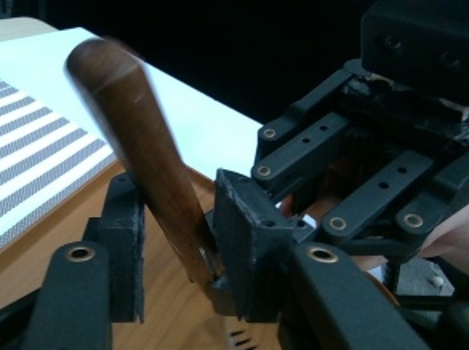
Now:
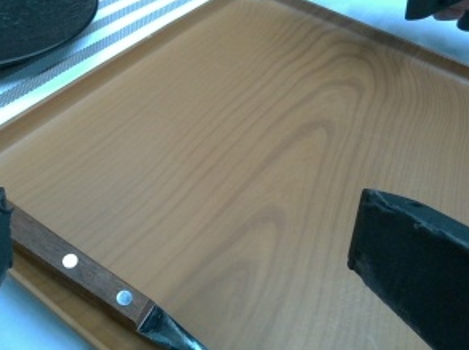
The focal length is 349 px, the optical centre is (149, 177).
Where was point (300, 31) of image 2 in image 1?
hidden
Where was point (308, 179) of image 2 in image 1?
out of view
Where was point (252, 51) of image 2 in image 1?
hidden
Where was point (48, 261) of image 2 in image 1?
out of view
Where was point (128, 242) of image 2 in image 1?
out of view
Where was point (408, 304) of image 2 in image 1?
on the gripper
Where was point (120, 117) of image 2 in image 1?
out of view
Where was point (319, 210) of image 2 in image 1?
out of view
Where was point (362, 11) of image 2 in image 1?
hidden
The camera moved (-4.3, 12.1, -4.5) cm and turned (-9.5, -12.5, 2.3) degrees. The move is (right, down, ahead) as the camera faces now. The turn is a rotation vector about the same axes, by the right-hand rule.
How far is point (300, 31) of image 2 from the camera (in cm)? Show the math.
Same point in image 1: hidden, so can't triangulate
Depth ≈ 33.2 cm
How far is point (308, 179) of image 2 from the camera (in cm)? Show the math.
Same point in image 1: out of view, so can't triangulate
Depth ≈ 20.9 cm
